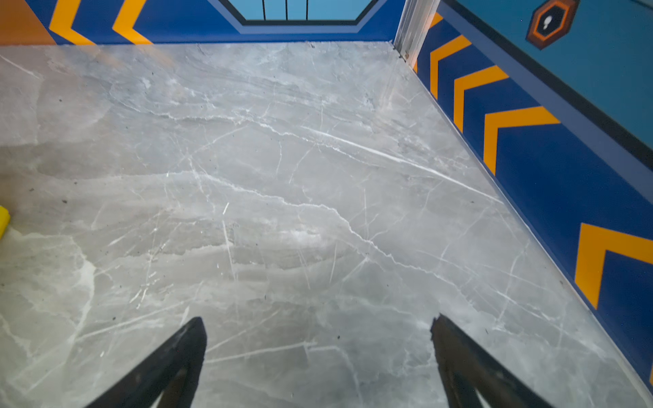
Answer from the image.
Estimate depth: the spot at x=566, y=89. I need it in centimetres. Answer in JSON. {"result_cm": 23.1}
Give me the range from the camera to the spot at x=547, y=82. I need it in centimetres. Answer in JSON. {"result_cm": 24.6}
How far do you reckon the spot at x=186, y=168 is from the spot at x=512, y=75? I need it in centimetres. Answer in JSON. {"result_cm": 38.8}
If I'm looking through this camera, how far away is the spot at x=471, y=368? I need it in centimetres. Answer in JSON. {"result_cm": 7.1}
